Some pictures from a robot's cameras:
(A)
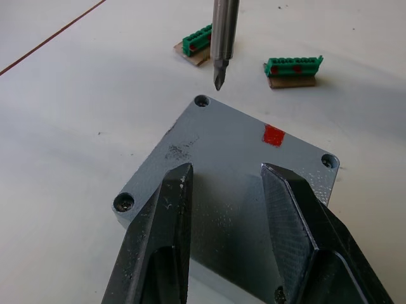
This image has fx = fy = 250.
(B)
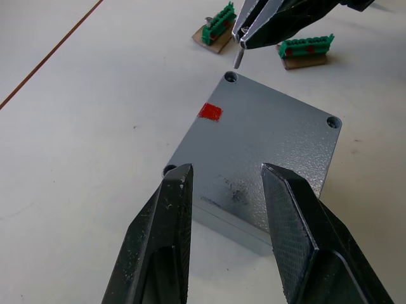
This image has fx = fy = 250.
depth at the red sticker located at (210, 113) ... 13.4 centimetres
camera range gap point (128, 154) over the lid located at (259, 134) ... 5.0 centimetres
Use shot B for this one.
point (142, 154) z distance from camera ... 18.1 centimetres
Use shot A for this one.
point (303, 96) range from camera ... 21.3 centimetres
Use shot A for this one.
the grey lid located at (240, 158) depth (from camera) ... 11.2 centimetres
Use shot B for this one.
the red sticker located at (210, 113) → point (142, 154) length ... 7.1 centimetres
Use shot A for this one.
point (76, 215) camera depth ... 14.4 centimetres
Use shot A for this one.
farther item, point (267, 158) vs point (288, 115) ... point (288, 115)
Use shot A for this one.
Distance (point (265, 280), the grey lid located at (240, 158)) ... 5.0 centimetres
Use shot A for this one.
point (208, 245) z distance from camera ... 9.1 centimetres
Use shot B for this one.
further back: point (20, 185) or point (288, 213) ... point (20, 185)
